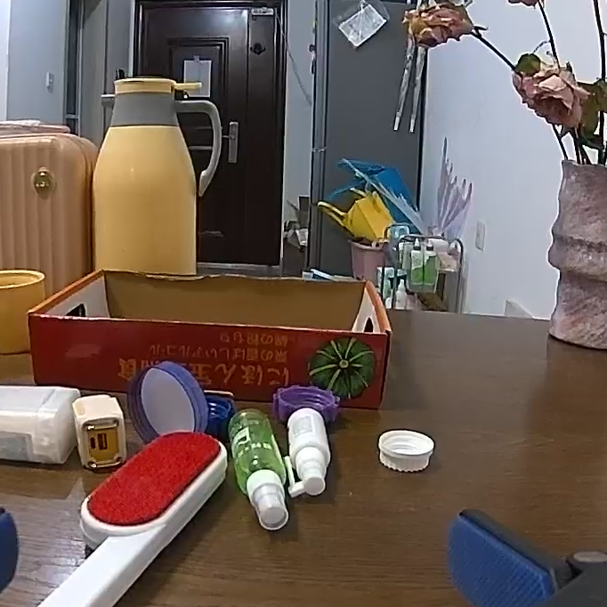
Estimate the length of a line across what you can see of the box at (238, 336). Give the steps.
Physical size ≈ 32.2 cm
Edges: (30, 324), (388, 346)
Size in the image = √((388 − 30)² + (346 − 324)²) = 359 px
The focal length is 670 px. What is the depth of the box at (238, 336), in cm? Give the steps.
Distance from the camera = focal length × physical size ÷ size in the image = 670 × 32.2 ÷ 359 = 60.1 cm
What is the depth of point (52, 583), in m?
0.336
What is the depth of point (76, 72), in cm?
400.8
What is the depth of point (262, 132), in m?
4.827
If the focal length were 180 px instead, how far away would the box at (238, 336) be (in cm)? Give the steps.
Distance from the camera = focal length × physical size ÷ size in the image = 180 × 32.2 ÷ 359 = 16.1 cm
